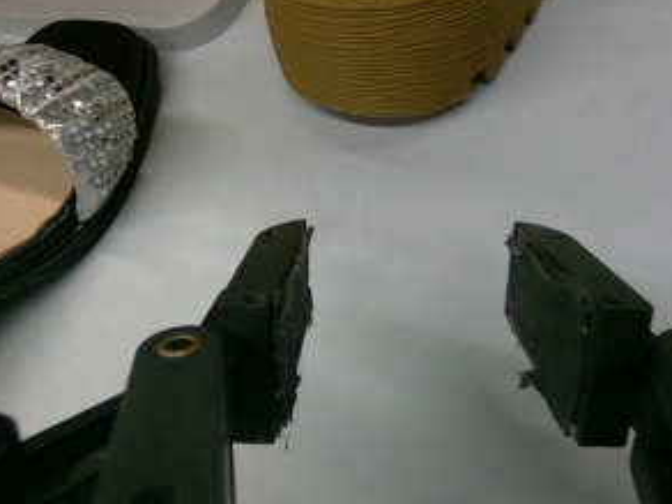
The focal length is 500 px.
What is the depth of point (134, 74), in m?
0.19
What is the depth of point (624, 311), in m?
0.07
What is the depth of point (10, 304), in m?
0.16
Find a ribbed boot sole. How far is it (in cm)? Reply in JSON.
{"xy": [385, 49], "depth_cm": 14.7}
